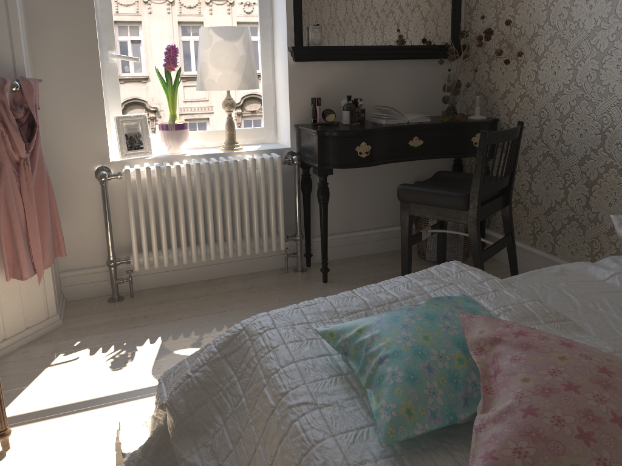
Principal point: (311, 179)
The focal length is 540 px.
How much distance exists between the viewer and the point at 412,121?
2.92 meters

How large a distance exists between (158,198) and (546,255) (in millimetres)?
1989

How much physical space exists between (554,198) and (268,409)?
6.93 feet

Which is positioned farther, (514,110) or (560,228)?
(514,110)

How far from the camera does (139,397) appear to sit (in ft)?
6.20

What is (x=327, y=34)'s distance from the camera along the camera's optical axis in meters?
2.95

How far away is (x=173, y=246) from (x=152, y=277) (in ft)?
0.89

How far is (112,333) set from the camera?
7.75ft

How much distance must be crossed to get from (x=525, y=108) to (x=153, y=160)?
1960 mm

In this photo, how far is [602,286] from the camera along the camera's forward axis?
1.55 m

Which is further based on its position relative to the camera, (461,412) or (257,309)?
(257,309)

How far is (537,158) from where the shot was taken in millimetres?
2779

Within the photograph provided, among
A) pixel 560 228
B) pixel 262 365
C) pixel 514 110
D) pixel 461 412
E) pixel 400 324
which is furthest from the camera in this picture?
pixel 514 110

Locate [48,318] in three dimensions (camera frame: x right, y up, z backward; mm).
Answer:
(-1173, -626, -2398)

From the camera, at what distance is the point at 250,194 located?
2.87 m

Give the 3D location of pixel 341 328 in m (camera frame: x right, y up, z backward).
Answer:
(0.06, -0.31, -1.11)

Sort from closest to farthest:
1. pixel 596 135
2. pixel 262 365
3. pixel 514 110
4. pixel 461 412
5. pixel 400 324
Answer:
pixel 461 412, pixel 400 324, pixel 262 365, pixel 596 135, pixel 514 110

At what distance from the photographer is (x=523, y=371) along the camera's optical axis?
2.69ft

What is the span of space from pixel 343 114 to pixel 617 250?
1448mm

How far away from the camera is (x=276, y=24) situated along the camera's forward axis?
3027mm

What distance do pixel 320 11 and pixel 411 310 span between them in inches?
85.9

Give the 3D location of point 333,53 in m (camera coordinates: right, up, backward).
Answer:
(0.12, 0.69, -2.93)

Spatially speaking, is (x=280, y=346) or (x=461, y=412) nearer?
(x=461, y=412)
